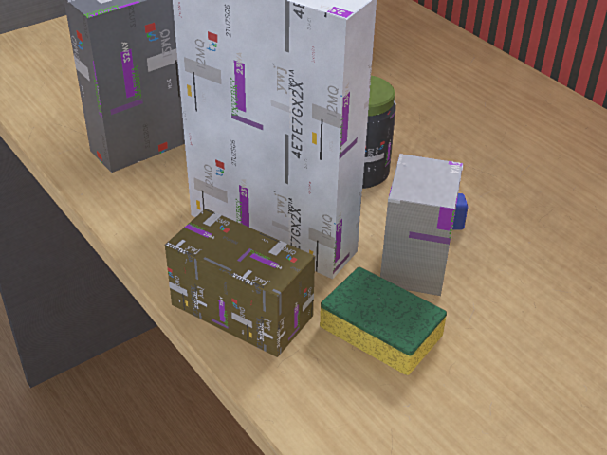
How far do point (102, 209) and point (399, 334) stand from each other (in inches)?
15.48

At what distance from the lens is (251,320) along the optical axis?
2.773 feet

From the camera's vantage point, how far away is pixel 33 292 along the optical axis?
1650 millimetres

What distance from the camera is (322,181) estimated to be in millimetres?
866

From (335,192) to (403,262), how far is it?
0.354 feet

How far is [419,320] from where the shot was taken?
2.788ft

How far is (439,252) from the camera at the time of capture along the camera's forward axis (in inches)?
34.88

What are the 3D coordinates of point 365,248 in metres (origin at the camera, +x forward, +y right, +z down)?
(0.979, 0.069, 0.024)

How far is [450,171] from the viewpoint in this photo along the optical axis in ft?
2.927

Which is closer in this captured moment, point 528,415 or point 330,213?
point 528,415

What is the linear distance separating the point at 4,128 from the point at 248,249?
47.5cm

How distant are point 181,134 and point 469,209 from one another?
0.369m

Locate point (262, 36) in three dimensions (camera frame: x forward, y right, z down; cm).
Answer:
(80.4, -3.8, -17.4)

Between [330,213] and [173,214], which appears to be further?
[173,214]

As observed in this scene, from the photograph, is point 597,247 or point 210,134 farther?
point 597,247

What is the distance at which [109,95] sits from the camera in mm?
1011

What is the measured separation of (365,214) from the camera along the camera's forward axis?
1.024 meters

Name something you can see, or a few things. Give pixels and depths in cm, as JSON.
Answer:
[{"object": "box", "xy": [241, 281], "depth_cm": 81.8}]
